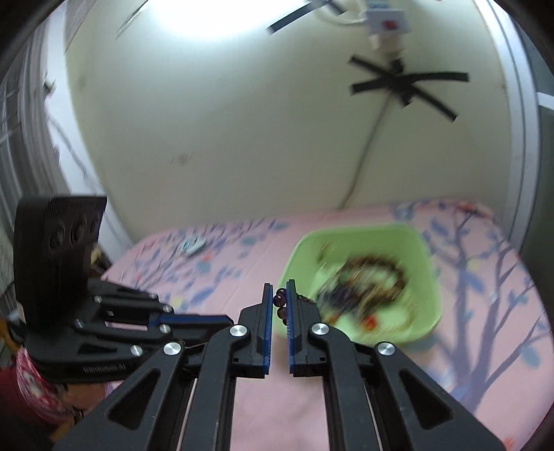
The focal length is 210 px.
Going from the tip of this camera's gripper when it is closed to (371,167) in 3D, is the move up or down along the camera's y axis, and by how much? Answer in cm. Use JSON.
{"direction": "up", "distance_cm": 16.5}

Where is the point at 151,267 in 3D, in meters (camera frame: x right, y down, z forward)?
(-0.354, 0.088, 0.514)

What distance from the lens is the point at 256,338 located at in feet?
0.261

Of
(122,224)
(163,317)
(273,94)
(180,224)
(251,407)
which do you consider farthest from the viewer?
(122,224)

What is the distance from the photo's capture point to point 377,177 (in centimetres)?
36.4

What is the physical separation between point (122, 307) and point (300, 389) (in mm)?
184

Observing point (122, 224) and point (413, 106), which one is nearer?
point (413, 106)

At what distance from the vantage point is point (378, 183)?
1.218 feet

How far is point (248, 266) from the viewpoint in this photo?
395 mm

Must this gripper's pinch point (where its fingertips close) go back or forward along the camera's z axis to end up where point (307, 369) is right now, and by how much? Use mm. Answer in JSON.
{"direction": "back", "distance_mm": 62}

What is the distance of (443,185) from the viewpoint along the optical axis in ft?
1.033

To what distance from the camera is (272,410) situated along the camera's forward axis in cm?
16.5

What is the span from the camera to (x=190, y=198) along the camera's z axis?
0.558 m

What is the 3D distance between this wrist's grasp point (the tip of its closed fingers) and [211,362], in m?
0.072

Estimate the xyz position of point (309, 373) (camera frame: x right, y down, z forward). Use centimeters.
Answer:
(1.2, 5.1, 6.8)

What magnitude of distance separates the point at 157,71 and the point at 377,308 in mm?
651

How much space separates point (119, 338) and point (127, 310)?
43 mm

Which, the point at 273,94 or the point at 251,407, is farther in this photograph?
the point at 273,94

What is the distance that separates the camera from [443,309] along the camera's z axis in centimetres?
18.6

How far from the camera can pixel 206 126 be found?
40.8 cm

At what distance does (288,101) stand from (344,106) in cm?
10.0

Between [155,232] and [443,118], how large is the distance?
3.057 ft

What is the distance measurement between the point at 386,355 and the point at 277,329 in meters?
0.207

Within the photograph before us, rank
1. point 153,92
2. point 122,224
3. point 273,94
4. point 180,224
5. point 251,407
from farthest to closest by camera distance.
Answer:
point 122,224
point 180,224
point 153,92
point 273,94
point 251,407

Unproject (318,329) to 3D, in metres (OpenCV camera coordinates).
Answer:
(0.016, 0.037, 0.079)

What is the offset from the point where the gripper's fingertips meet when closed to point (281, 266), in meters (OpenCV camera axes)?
(0.005, 0.015, 0.236)
